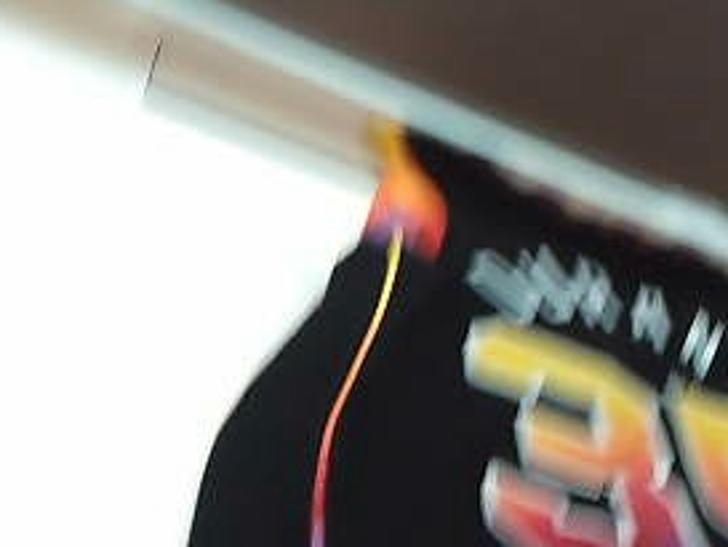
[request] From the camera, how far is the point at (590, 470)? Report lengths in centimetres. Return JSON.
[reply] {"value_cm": 51.1}
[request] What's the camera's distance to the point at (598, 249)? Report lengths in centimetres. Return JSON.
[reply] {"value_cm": 72.4}
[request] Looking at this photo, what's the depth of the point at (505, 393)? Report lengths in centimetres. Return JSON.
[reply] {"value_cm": 53.2}
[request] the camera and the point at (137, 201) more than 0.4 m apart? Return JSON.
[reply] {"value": true}
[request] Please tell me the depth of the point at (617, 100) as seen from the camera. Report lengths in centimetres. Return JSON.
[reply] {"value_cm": 77.0}
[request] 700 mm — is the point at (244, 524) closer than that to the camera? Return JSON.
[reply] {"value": true}
